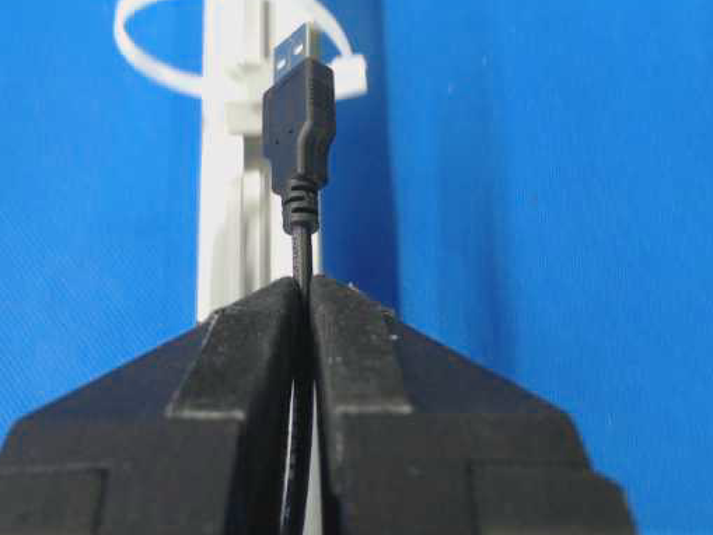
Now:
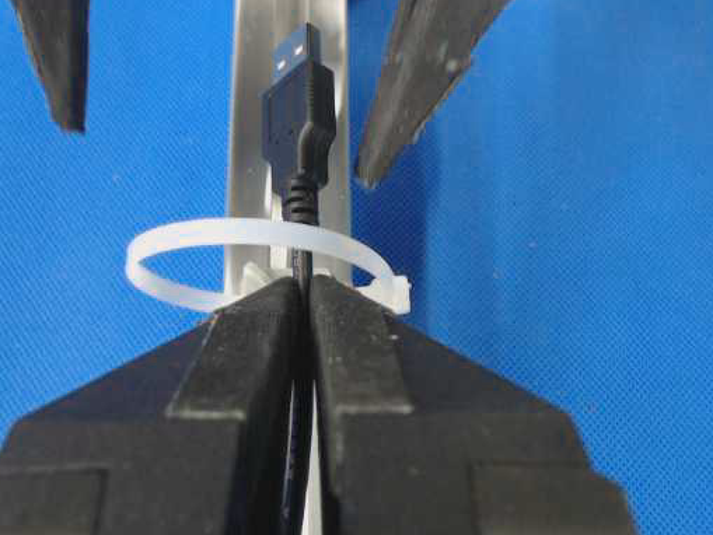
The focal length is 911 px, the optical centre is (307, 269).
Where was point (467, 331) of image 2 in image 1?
[424, 136]
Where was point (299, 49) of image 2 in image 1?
moved
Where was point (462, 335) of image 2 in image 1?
[421, 139]
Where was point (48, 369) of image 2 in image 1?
[51, 171]
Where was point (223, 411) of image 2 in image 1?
on the gripper
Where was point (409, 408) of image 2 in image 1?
on the gripper
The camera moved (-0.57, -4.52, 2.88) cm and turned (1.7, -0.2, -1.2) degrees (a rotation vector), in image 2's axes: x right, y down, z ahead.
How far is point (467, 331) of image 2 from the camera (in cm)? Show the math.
Match in image 1: (424, 136)
Lens distortion: small
Corrected for the turn = (424, 136) rotated by (-1.7, 0.2, 1.2) degrees = (429, 166)
Shift in y = 166 − 331 = -165 px
Pixels from centre = 166 − 269 = -103 px
Depth = (focal length × move down − pixels from centre × move ahead) ÷ shift = (911 × (-4.52) − (-103) × 2.88) ÷ (-165) = (-4117.72 − (-296.64)) ÷ (-165) = -3821.08 ÷ (-165) = 23.2 cm
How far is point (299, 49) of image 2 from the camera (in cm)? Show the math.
Match in image 1: it moved, so can't triangulate
Depth by eye ≈ 16.8 cm
